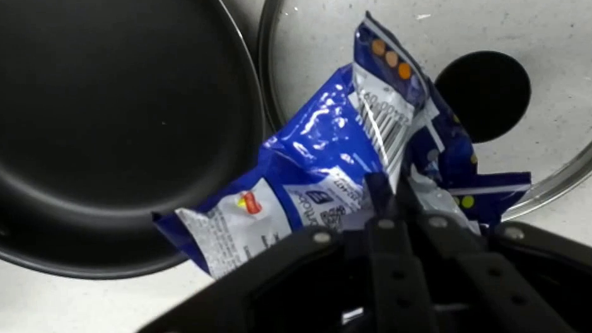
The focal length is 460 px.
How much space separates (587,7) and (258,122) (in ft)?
0.760

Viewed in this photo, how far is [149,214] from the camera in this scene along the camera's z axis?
0.392m

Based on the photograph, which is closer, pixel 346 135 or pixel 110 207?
pixel 346 135

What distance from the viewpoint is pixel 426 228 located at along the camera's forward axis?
0.122 meters

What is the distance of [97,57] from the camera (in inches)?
13.16

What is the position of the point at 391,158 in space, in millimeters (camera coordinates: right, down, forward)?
(31, -3, 151)

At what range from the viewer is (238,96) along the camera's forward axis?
1.112ft

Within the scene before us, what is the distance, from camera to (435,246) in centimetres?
11.3

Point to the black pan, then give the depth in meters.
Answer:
[77, 91], 0.348 meters

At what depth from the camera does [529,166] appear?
366 mm

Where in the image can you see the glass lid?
(487, 28)

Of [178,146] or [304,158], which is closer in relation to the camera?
[304,158]

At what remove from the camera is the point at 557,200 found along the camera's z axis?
15.03 inches

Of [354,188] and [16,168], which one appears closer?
[354,188]

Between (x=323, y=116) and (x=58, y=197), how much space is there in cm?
31.0

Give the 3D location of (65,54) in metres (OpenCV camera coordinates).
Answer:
(-0.167, -0.081, 0.334)

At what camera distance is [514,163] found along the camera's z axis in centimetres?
36.5

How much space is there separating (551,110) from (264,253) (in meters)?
0.309

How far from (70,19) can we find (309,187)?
249 millimetres
